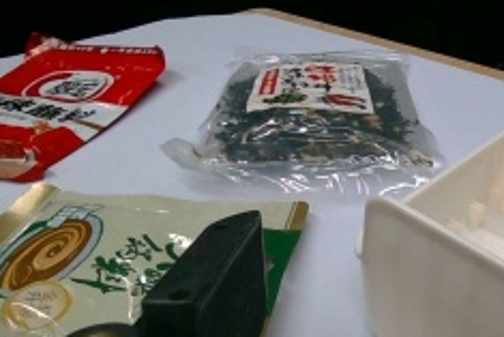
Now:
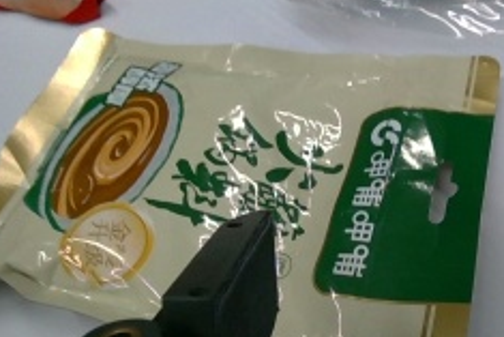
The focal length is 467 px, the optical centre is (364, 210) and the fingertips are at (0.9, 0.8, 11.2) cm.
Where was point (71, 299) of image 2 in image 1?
out of view
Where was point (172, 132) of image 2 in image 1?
[94, 241]
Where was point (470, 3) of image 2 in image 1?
[295, 174]
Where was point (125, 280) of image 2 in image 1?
[47, 327]
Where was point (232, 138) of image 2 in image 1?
[136, 245]
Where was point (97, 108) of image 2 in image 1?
[38, 229]
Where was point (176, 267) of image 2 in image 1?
[88, 318]
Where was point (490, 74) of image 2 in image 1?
[302, 210]
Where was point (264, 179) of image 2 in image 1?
[155, 268]
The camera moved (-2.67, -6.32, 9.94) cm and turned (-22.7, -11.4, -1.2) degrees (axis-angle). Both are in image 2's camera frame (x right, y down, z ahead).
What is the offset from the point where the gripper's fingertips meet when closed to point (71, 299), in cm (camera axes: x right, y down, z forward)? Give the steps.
Match in image 1: out of view, so can't triangulate
Depth ≈ 14.3 cm
Right of the camera = (x - centre x) · depth / focal length = (71 - 364) · 14.3 / 467 = -9.0 cm
Down from the camera = (y - centre y) · depth / focal length = (299 - 210) · 14.3 / 467 = 2.7 cm
From the fingertips = (right, down, depth) - fingertips = (-9.0, 2.7, 14.3) - (0.9, 0.8, 11.2) = (-9.9, 1.9, 3.1) cm
Between the fingers? no
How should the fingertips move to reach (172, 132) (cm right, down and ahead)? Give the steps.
Match in image 1: (94, 241)
Lens distortion: small
Corrected for the turn = (94, 241) rotated by (22.7, 11.4, 1.2) degrees = (198, 51)
Disparity in y = 51 - 132 = -81 px
Pixels from centre = 51 - 210 = -159 px
Depth = (focal length · move down - pixels from centre · move ahead) / disparity = (467 · (-6.32) - (-159) · 9.94) / (-81) = (-2951.44 - (-1580.46)) / (-81) = -1370.98 / (-81) = 16.9 cm
Right of the camera = (x - centre x) · depth / focal length = (172 - 364) · 16.9 / 467 = -6.9 cm
Down from the camera = (y - centre y) · depth / focal length = (132 - 210) · 16.9 / 467 = -2.8 cm
From the fingertips = (right, down, depth) - fingertips = (-6.9, -2.8, 16.9) - (0.9, 0.8, 11.2) = (-7.8, -3.6, 5.7) cm
Between the fingers? no
